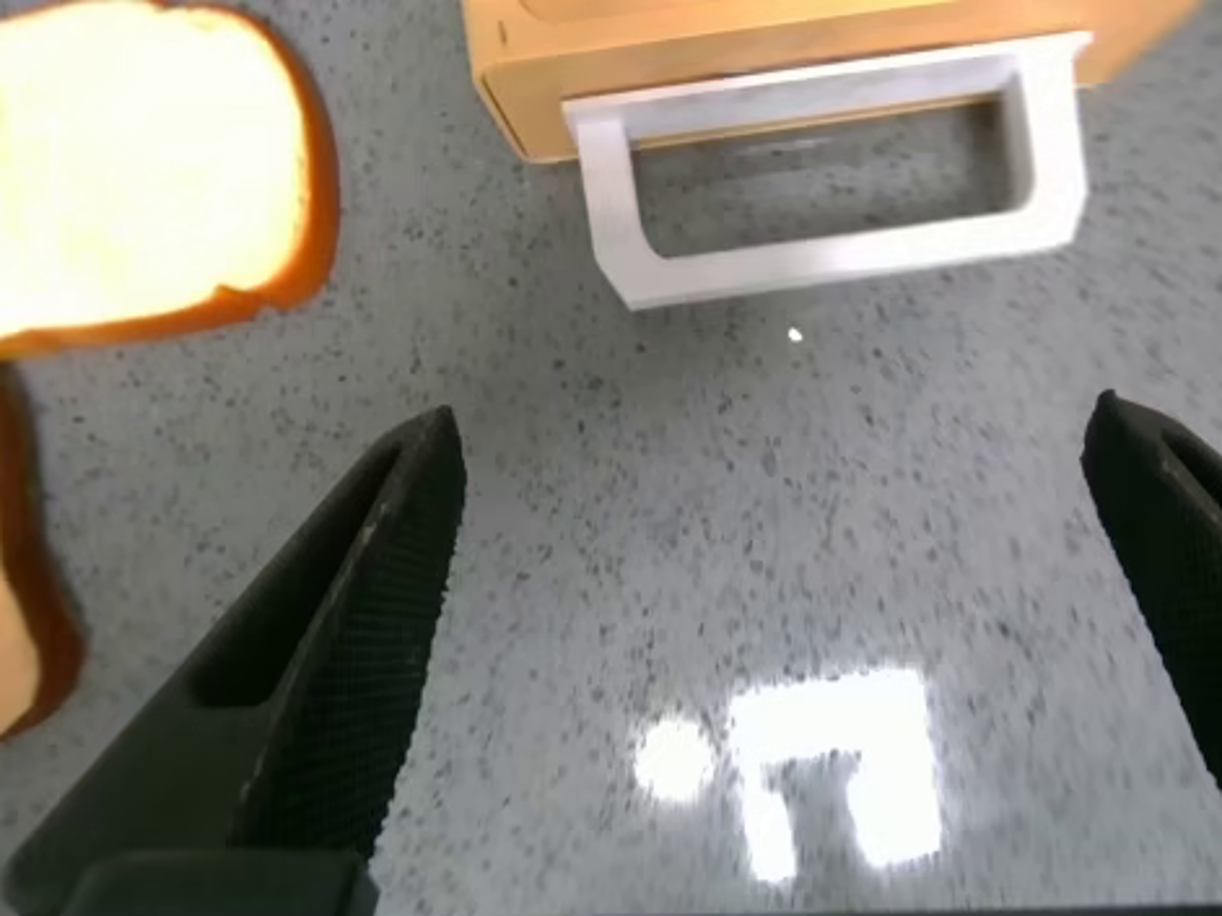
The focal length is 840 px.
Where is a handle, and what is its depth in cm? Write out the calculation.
Pixel: (1020, 68)
Opposite edges: (588, 207), (1081, 136)
Span in pixels = √((1081 − 588)² + (207 − 136)²) = 498 px
True span ≈ 14.6 cm
Distance from the camera = focal length × true span ÷ span in pixels = 840 × 14.6 ÷ 498 = 24.6 cm
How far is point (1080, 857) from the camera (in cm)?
29.1
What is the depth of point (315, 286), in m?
0.279
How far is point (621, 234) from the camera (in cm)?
24.2
